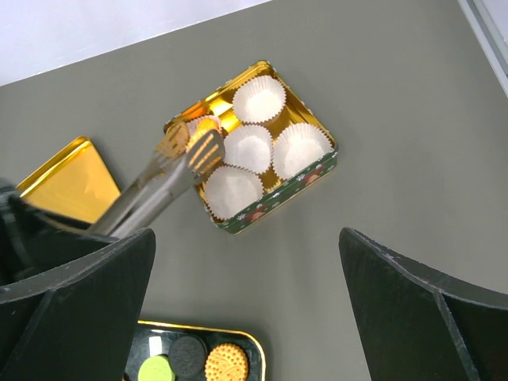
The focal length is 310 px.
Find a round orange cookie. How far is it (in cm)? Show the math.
Location: (226, 361)
Edges: (206, 362), (247, 362)
Apparent size = 247 − 206 = 41 px
Physical size ≈ 4.6 cm
Depth = focal length × physical size / apparent size = 310 × 4.6 / 41 = 34.8 cm
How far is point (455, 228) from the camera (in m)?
0.331
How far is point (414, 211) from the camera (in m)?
0.347
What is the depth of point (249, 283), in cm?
36.8
